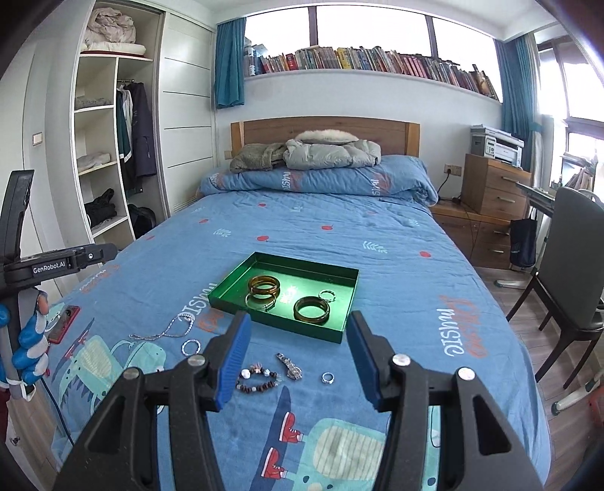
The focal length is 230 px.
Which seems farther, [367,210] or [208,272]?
[367,210]

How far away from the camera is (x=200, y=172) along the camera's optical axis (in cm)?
180.1

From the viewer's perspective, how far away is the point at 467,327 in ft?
1.29

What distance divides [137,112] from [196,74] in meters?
0.69

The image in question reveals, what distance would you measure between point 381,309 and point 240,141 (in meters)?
1.85

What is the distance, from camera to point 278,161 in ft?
4.61

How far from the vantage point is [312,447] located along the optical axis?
23.6 centimetres

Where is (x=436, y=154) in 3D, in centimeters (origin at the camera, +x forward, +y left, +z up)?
(152.1, -112.7, 81.3)

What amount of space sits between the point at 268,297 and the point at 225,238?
1.266ft

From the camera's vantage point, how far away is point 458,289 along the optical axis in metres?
0.52

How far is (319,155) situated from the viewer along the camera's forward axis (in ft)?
4.28

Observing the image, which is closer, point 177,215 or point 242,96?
point 177,215

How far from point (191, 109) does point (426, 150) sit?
6.393ft

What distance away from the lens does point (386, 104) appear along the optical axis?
4.745 feet

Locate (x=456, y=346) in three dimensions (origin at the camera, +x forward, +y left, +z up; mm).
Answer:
(354, -313, -183)

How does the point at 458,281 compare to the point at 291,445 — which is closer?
the point at 291,445

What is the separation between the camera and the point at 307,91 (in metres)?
1.54

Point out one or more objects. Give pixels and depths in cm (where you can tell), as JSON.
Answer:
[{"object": "bedspread", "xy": [396, 249], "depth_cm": 73.4}, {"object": "beaded bracelet", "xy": [257, 380]}]
